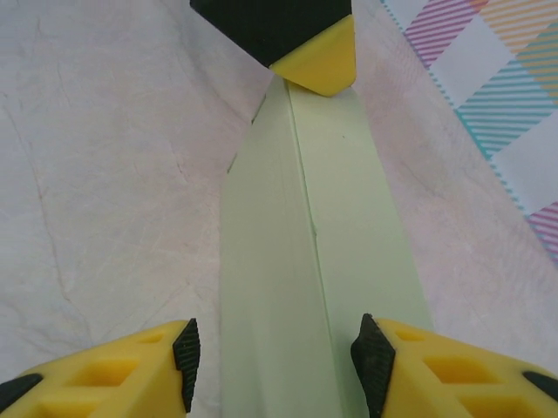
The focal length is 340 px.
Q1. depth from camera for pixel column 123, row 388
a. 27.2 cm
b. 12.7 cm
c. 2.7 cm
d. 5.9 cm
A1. d

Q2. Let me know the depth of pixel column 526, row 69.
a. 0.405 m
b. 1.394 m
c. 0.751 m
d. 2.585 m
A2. a

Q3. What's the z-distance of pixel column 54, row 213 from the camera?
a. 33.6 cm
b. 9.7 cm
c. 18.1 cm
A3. c

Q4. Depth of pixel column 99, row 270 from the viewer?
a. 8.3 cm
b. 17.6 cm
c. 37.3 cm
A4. b

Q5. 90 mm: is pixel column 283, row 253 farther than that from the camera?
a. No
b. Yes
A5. b

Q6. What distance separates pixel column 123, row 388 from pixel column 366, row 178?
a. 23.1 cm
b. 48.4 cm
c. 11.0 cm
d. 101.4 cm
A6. c

